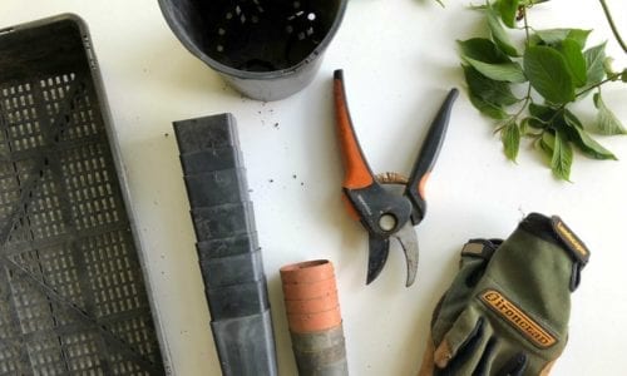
What's the camera depth reading for the terracotta pot at 310,290 in cm? Digits only.
Answer: 77.3
distance camera the pruning shears
Measure in cm. Digits only.
Answer: 79.3
Please tell me the depth of the orange handle of pruners at 349,141 as seen from the camera. Measure in cm. Digits only.
Answer: 80.3
For this image, determine the depth of the brand label on glove at 517,318. Measure in cm. Digits only.
Answer: 77.5
